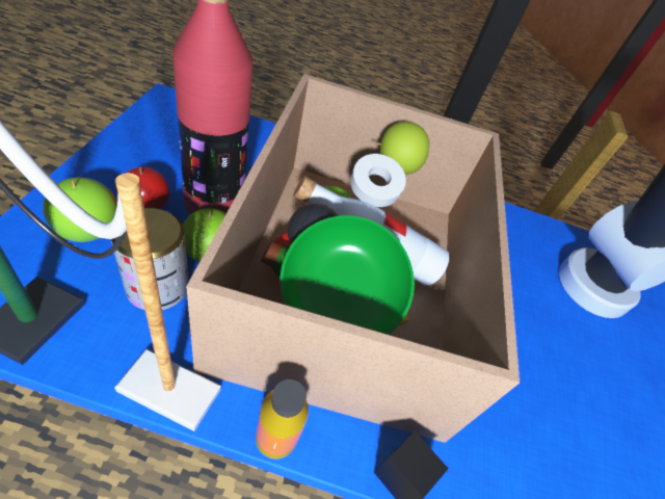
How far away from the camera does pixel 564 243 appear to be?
78.0 cm

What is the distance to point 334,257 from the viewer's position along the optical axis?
1.608 ft

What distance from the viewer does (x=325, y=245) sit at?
48.7 cm

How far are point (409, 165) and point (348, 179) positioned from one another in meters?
0.173

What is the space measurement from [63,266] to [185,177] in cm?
18.7

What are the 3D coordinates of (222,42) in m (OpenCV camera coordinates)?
(-0.116, -0.220, 0.468)

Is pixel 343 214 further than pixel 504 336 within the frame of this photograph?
Yes

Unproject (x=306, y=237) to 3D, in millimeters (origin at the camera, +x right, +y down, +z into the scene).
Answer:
(-28, -13, 470)

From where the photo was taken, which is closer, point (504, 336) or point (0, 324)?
point (504, 336)

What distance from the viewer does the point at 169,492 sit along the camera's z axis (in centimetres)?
107.1

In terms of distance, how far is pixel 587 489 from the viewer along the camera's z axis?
1.654 ft

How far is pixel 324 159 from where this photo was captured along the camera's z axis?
2.411ft

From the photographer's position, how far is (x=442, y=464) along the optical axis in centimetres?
43.4

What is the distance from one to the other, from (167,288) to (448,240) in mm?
434

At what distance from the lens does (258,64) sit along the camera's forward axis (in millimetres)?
2418

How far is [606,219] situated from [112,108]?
6.450ft

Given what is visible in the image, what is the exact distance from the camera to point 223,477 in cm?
111.2

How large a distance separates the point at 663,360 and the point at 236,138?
69.9cm

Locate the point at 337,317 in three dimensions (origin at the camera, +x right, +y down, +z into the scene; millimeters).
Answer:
(5, 73, 476)

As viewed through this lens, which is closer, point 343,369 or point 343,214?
point 343,369

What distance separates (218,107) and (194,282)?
0.230 m
